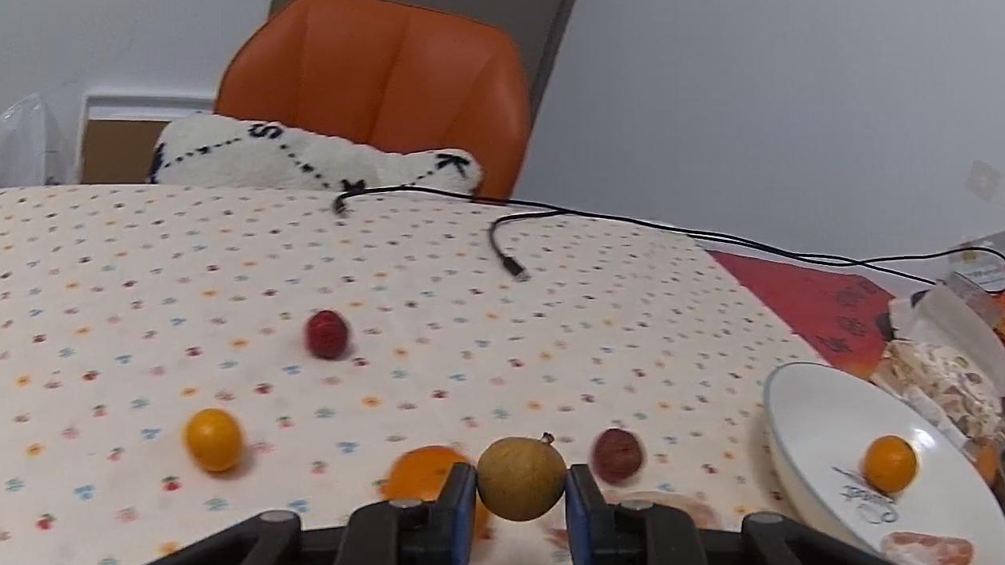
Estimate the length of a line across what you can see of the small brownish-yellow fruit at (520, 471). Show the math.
True size ≈ 2.3 cm
Endpoints: (518, 437), (525, 521)
Size in pixels = sqrt((525 - 518)^2 + (521 - 437)^2) = 84 px
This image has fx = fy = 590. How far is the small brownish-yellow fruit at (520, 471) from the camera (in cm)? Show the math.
Depth = focal length * true size / size in pixels = 590 * 2.3 / 84 = 16.2 cm
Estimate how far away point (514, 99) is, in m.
0.826
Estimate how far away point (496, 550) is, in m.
0.228
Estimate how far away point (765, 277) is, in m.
0.663
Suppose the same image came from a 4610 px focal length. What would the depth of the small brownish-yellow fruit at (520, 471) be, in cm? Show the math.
Depth = focal length * true size / size in pixels = 4610 * 2.3 / 84 = 126.2 cm
